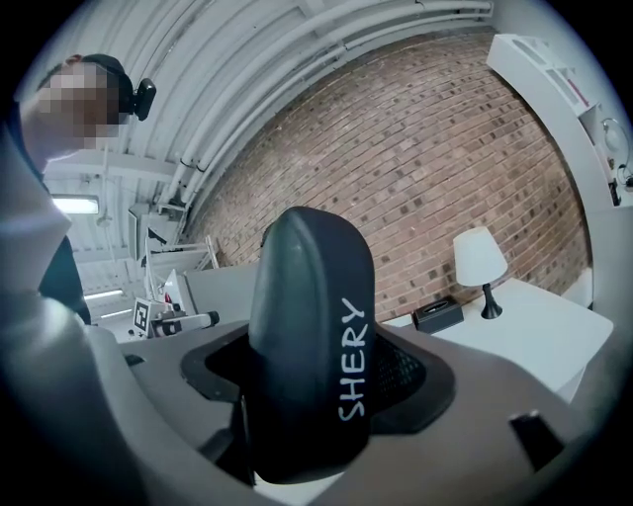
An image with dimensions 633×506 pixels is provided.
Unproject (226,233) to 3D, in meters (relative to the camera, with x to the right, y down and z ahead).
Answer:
(-0.886, -0.167, 1.333)

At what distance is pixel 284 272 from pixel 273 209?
1061 millimetres

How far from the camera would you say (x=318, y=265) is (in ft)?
0.23

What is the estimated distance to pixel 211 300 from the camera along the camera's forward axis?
2.229 ft

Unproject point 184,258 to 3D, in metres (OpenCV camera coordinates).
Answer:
(-1.330, 0.079, 1.218)

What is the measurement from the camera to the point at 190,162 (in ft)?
3.29

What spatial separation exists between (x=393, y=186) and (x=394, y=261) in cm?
39.6

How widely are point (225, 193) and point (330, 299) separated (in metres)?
1.68

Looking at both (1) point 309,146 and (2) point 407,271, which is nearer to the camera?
(2) point 407,271

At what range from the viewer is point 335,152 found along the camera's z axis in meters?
0.81

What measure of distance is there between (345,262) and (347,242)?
14mm

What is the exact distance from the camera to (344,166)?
0.80 meters

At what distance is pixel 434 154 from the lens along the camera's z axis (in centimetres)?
57.9

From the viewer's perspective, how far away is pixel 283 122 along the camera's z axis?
974 mm

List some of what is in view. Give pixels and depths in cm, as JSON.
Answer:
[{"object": "black case", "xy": [442, 316], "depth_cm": 50.9}]

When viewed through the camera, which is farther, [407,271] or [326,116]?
[326,116]

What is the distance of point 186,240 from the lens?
74.14 inches

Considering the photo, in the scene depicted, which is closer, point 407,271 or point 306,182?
point 407,271
